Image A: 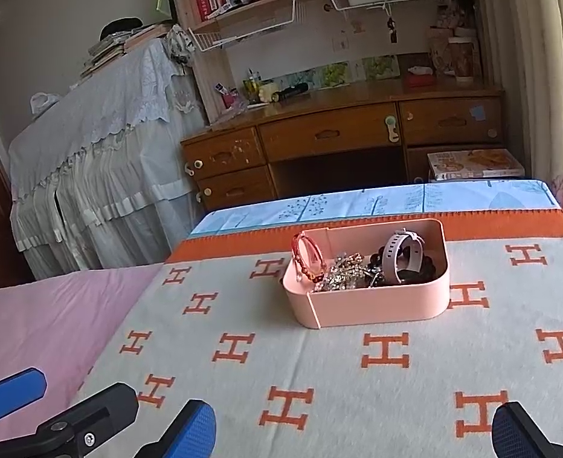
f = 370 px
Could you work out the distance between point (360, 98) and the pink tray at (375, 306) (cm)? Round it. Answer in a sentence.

It's about 100 centimeters.

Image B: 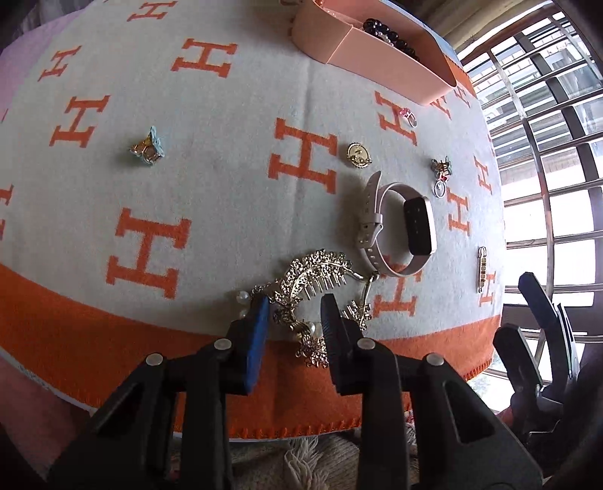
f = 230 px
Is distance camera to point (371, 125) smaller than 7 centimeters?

no

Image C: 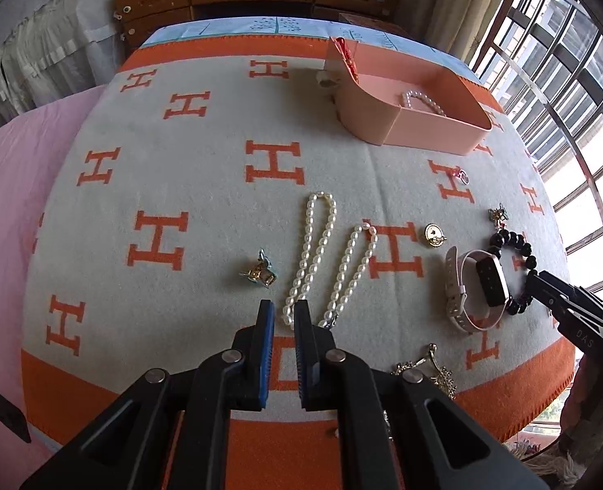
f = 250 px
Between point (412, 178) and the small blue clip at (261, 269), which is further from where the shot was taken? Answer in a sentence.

That's point (412, 178).

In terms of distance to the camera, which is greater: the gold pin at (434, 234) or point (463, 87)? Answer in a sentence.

Point (463, 87) is deeper.

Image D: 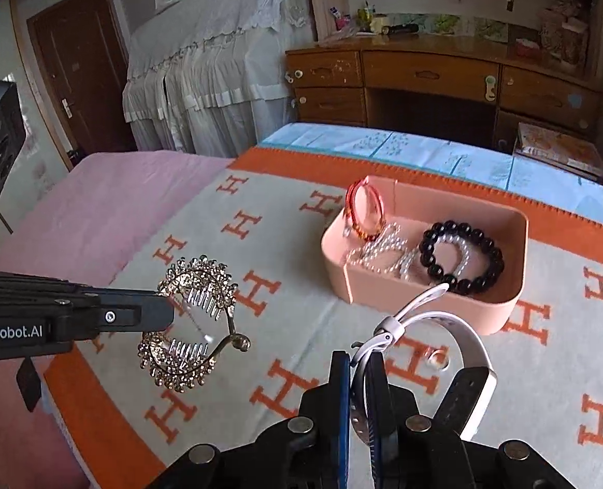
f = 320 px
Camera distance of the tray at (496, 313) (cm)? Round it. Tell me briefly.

20 centimeters or so.

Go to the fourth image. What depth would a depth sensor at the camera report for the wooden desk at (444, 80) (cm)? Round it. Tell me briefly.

90 centimeters, roughly.

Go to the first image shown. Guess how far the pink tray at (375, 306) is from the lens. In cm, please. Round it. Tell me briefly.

36 centimeters from the camera.

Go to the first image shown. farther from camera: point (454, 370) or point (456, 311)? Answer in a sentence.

Point (456, 311), it's more distant.

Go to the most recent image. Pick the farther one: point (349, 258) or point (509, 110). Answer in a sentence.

My answer is point (509, 110).

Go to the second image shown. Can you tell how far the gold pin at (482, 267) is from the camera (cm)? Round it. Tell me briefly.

Close to 21 centimeters.

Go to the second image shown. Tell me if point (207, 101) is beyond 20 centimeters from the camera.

no

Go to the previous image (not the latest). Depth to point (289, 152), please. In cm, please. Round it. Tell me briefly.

Looks like 20 centimeters.

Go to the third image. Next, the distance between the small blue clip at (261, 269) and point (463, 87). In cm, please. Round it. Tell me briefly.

About 32 centimeters.

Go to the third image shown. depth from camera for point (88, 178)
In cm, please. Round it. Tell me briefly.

17 centimeters or so.

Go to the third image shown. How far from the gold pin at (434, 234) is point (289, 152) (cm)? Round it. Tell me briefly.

~14 centimeters

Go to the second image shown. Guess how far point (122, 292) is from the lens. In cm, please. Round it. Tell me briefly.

10 centimeters or so.

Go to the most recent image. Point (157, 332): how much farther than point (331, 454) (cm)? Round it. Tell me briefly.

About 8 centimeters further away.

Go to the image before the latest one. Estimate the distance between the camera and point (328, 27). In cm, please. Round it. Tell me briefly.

About 32 centimeters.

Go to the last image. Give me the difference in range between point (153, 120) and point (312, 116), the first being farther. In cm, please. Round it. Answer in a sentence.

My estimate is 50 centimeters.

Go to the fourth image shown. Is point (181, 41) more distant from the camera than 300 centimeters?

no

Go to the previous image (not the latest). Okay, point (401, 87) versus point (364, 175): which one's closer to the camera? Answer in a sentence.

Point (364, 175) sits closer.

